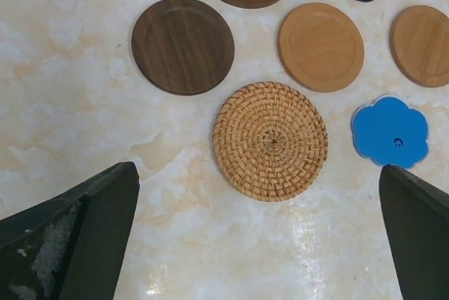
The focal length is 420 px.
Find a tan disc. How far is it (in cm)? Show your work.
Pixel: (319, 37)
Opposite edges: (288, 15), (353, 81)
Size in pixels = √((353 - 288)² + (81 - 15)²) = 93 px
Actual size ≈ 8.9 cm
Depth = focal length × actual size / size in pixels = 420 × 8.9 / 93 = 40.2 cm
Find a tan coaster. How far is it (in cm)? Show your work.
Pixel: (270, 130)
Opposite edges: (217, 115), (320, 167)
Size in pixels = √((320 - 217)² + (167 - 115)²) = 115 px
Actual size ≈ 10.5 cm
Depth = focal length × actual size / size in pixels = 420 × 10.5 / 115 = 38.3 cm
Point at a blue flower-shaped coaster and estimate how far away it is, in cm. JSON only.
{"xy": [390, 130], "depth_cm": 41.9}
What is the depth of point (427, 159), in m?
0.429
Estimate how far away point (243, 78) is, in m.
0.388
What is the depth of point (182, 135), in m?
0.364
